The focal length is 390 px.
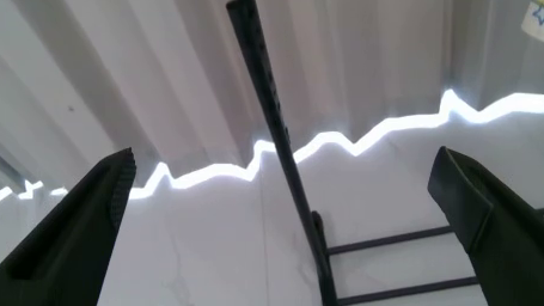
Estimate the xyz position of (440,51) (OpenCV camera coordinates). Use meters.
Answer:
(0.446, -0.267, 1.062)

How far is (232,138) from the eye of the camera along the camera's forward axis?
1.19m

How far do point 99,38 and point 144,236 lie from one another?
1.907 ft

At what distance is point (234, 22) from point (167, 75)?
2.126 feet

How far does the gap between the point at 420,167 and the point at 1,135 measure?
1.27 m

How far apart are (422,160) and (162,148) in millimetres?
791

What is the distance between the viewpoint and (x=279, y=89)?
1132mm

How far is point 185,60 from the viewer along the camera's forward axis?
1.02 m

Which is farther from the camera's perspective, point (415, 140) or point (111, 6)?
point (415, 140)

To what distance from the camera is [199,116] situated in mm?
1153

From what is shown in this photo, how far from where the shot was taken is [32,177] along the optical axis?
131.4 centimetres

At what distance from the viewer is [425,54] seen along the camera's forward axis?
1071mm

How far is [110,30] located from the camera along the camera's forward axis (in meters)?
0.96

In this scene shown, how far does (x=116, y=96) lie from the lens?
1.09 m

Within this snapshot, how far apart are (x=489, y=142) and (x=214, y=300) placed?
2.881 ft

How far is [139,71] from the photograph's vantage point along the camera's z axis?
1042 millimetres

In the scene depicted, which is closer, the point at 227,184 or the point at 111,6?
the point at 111,6

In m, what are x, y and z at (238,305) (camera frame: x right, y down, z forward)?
(-0.086, 0.387, 0.953)

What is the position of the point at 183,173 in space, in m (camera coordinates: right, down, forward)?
(-0.300, 0.073, 1.286)

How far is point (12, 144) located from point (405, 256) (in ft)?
3.98
